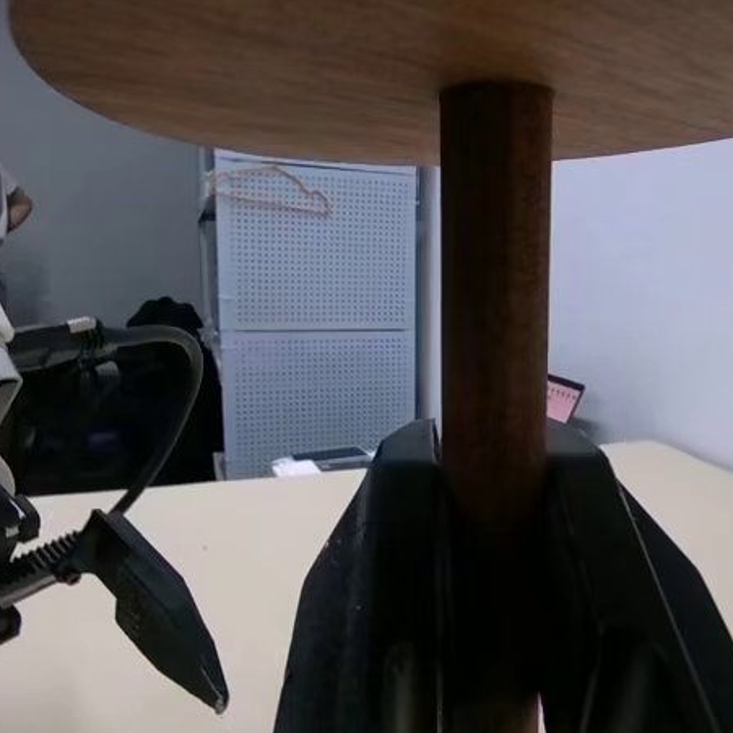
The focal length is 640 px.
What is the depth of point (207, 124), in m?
0.091
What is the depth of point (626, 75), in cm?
7.1
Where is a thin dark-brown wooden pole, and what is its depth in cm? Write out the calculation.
Location: (494, 125)
Edge pixels: (444, 425), (545, 425)
Span in the image = 545 − 444 = 101 px
Real span ≈ 1.1 cm
Distance = focal length × real span ÷ span in the image = 640 × 1.1 ÷ 101 = 7.0 cm
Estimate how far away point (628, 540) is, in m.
0.064
